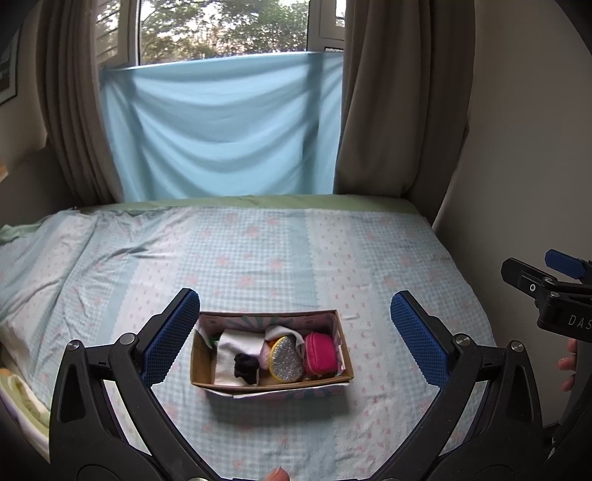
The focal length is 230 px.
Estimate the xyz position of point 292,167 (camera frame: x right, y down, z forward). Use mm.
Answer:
(-24, -308, 1158)

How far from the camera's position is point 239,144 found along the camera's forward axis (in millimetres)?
1047

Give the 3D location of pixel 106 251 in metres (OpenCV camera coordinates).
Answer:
(-0.762, 0.099, 0.675)

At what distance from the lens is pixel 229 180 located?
116.5cm

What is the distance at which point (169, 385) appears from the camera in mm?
379

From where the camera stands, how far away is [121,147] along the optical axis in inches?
37.00

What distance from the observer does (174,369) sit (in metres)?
0.42

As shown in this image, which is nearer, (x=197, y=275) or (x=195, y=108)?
(x=197, y=275)

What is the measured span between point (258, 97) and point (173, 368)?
3.490 feet

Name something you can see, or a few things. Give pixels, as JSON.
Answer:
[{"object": "box", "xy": [272, 386]}]

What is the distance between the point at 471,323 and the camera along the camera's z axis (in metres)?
0.51

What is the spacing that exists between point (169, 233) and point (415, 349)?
0.88 metres

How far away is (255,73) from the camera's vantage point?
32.96 inches

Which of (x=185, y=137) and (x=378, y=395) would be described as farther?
(x=185, y=137)

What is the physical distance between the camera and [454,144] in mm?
796

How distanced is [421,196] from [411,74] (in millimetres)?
591

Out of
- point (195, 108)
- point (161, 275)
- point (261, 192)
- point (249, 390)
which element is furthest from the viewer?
point (261, 192)

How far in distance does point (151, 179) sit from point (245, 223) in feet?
2.46
